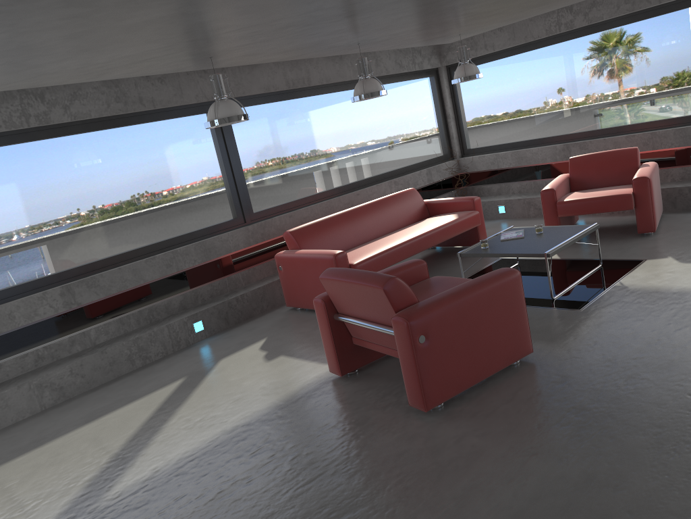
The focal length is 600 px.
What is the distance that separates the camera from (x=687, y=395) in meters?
3.34

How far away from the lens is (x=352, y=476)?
3.27 metres

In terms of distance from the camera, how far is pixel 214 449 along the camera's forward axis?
12.9 feet

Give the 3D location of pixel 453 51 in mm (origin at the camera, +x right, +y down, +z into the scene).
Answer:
(1694, -3256, 9361)

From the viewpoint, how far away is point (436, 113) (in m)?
9.75

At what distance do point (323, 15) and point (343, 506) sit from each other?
327 cm

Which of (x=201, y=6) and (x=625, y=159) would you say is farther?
(x=625, y=159)

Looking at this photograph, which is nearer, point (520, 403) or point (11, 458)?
point (520, 403)

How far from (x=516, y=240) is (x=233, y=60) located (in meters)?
3.19

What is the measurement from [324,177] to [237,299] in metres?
2.32

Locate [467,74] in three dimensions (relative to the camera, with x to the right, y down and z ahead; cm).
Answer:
(149, -225, 731)

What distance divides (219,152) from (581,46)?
201 inches

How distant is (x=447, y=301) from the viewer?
148 inches

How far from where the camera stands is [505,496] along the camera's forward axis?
9.31 ft

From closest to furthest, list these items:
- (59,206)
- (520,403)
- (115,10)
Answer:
1. (115,10)
2. (520,403)
3. (59,206)

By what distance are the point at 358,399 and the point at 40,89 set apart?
13.6ft

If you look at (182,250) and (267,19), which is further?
(182,250)

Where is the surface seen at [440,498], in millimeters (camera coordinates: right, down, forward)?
(464, 1168, 2930)

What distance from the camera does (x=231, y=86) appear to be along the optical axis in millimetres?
6983

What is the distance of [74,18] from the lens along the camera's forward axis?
118 inches

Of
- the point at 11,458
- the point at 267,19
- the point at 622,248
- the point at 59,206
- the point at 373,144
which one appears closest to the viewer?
the point at 267,19

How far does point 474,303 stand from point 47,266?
4191mm

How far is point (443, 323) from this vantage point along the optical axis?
12.2ft
